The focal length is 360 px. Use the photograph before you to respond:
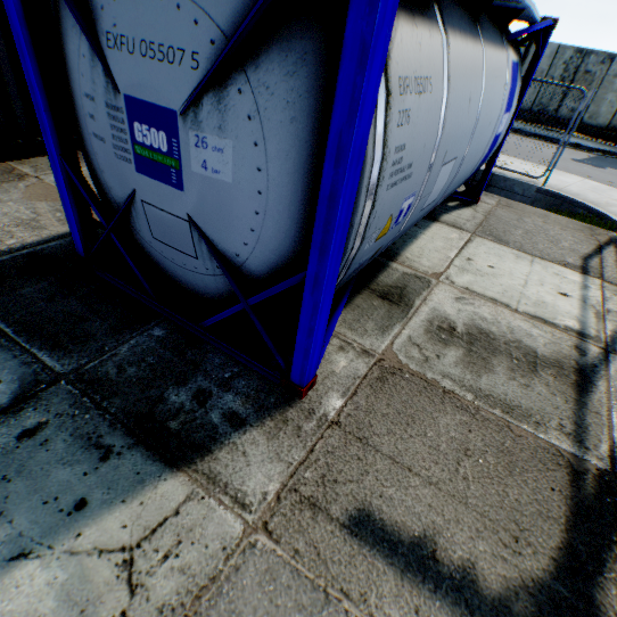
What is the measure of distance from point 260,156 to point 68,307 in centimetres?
249

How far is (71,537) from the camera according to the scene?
1982mm

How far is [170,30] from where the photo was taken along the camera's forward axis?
2182 millimetres

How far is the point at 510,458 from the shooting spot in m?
2.80

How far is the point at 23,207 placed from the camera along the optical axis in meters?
4.90

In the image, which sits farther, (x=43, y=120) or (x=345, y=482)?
(x=43, y=120)

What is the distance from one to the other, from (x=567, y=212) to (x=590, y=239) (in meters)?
2.65

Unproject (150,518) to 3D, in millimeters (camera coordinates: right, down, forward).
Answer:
(-938, 1255, 2113)

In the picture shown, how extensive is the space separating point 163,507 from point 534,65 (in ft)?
27.2

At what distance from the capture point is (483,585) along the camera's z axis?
205 cm

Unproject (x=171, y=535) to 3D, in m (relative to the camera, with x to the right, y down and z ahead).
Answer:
(-0.80, 1.32, 2.05)

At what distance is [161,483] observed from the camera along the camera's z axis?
2.29 meters

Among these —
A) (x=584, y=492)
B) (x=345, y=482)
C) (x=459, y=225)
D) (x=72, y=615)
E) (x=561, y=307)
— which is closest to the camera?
(x=72, y=615)

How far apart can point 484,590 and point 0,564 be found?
2.66 meters

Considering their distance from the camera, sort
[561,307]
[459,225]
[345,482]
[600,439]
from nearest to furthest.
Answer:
[345,482] → [600,439] → [561,307] → [459,225]

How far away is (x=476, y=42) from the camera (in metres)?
3.82

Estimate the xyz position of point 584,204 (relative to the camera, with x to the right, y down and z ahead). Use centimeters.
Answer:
(687, -256, 911)

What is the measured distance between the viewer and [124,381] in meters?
2.89

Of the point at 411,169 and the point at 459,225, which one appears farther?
the point at 459,225

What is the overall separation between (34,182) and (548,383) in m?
7.20

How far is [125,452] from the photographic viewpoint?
2.42m

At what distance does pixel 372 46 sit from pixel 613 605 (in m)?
3.31

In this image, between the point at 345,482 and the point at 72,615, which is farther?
the point at 345,482
